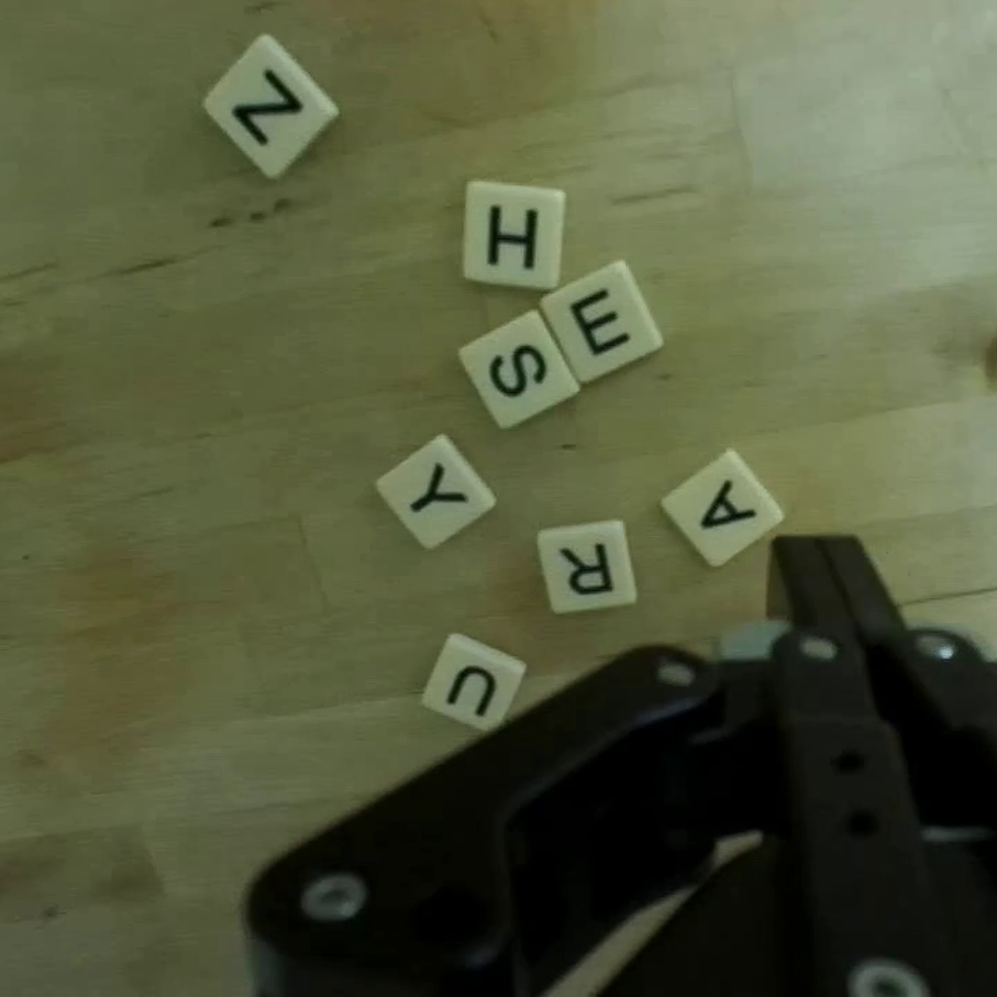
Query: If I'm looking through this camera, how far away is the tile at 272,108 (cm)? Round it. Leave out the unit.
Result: 19
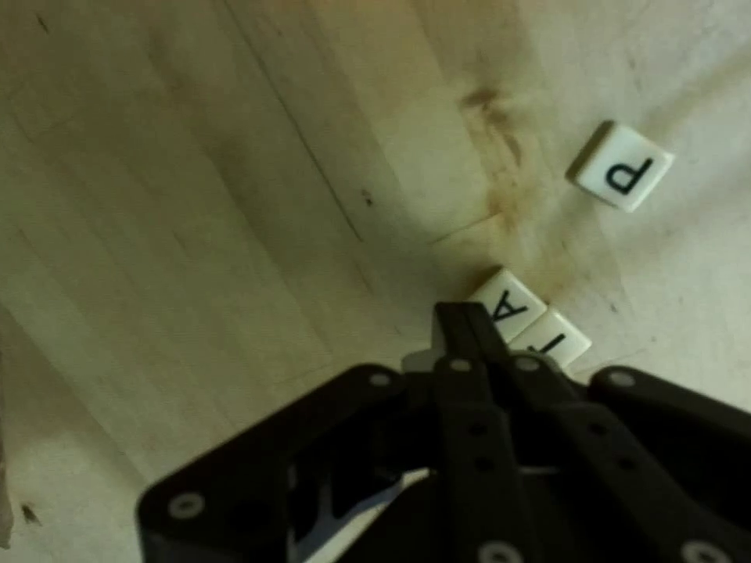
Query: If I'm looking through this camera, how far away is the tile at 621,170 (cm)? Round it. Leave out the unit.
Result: 16
